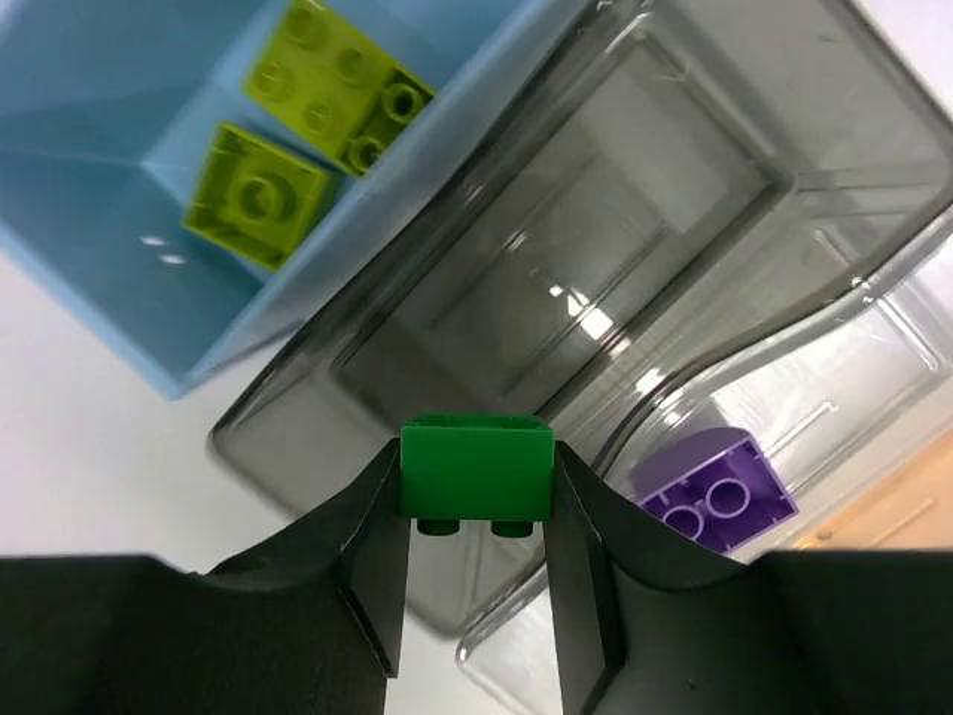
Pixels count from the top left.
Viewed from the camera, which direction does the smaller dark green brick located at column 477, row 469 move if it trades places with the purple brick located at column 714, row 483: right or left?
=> right
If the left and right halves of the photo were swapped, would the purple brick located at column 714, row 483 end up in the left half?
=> yes
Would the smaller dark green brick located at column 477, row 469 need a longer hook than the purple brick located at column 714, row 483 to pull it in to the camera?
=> no
